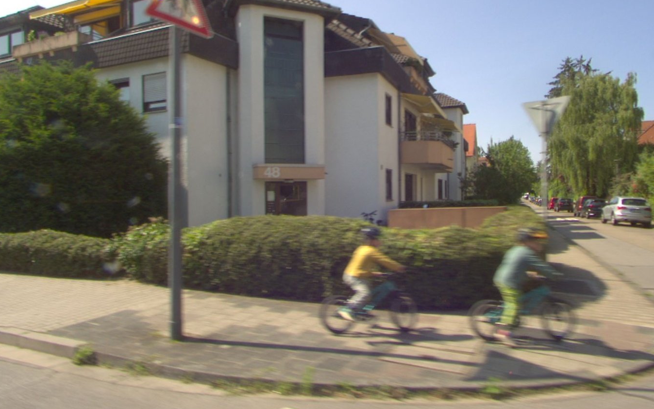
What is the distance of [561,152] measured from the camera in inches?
1898

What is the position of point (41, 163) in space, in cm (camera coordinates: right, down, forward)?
(-626, -87, 1081)

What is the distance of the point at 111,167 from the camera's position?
1161cm

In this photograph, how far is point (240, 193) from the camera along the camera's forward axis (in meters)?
16.4

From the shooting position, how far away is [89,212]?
11.2 metres

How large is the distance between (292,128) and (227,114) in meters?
2.20

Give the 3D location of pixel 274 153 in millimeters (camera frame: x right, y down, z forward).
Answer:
(-1790, -1692, 16381)

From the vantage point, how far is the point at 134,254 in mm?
8207

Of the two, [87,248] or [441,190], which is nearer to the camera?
[87,248]

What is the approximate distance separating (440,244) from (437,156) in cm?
1439

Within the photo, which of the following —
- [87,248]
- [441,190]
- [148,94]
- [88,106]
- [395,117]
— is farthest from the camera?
[441,190]

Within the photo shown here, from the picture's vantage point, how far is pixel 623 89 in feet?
149

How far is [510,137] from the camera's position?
43.8m

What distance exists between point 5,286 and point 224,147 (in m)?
8.61

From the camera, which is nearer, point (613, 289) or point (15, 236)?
point (613, 289)

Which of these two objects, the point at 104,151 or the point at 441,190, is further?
the point at 441,190

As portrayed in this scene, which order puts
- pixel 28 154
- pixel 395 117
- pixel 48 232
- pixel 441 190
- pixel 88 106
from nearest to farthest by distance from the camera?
1. pixel 48 232
2. pixel 28 154
3. pixel 88 106
4. pixel 395 117
5. pixel 441 190

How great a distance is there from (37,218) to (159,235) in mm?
3869

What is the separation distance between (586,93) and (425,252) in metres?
48.9

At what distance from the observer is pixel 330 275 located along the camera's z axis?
634cm

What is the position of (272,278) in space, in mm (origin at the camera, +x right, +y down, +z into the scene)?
(-758, 985, 6722)

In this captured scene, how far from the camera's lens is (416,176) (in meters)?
23.7

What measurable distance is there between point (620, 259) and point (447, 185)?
75.5 ft
